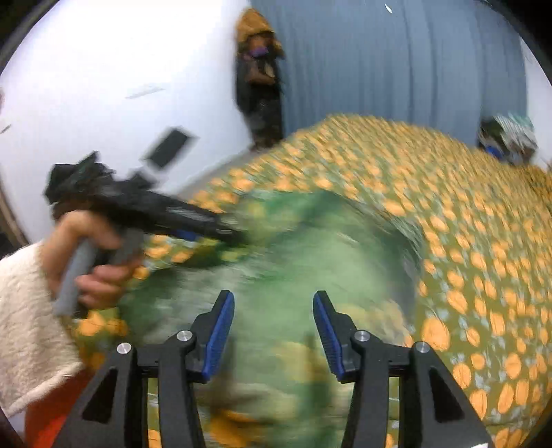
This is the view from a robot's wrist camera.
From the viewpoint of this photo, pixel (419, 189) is 440 millimetres away.
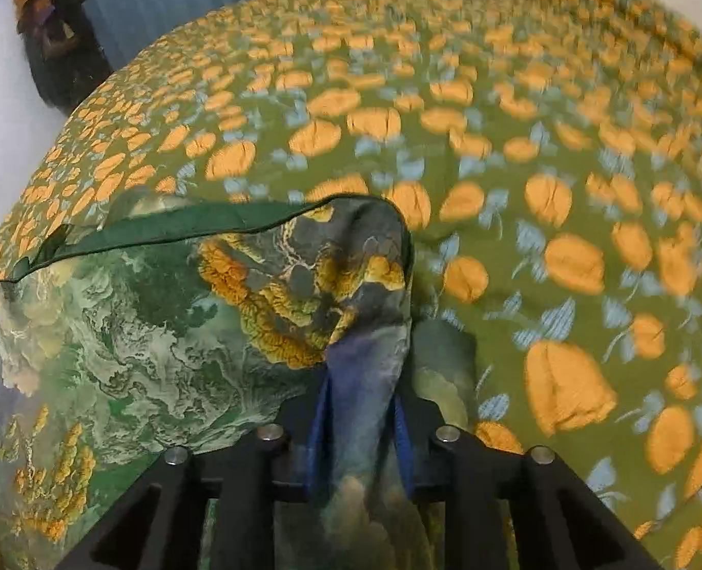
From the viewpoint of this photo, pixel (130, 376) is 115 millimetres away.
